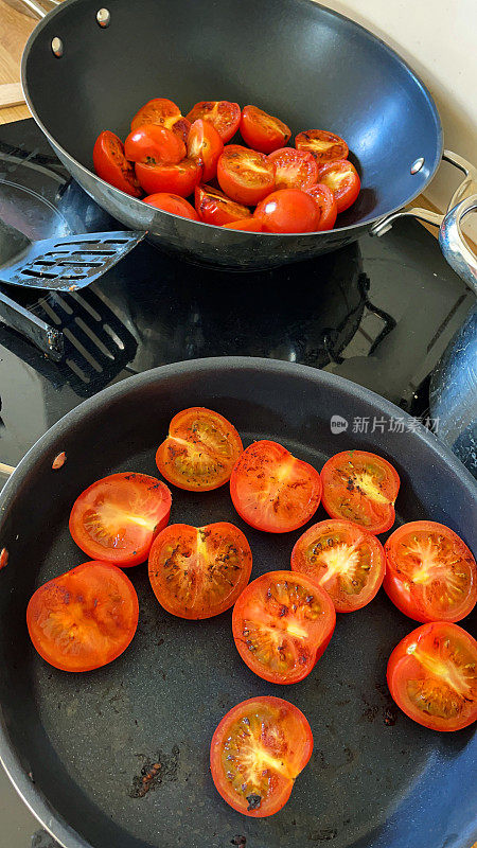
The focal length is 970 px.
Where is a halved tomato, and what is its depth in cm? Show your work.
Pixel: (260, 754)
Edge pixels: (241, 812), (278, 698)
Size in pixels = sqrt((278 - 241)^2 + (812 - 698)^2) = 120 px
Physical size ≈ 5.8 cm
Distance = focal length * physical size / size in pixels = 970 * 5.8 / 120 = 46.9 cm
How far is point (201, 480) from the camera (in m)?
0.555
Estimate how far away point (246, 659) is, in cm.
49.4
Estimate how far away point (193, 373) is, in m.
0.557
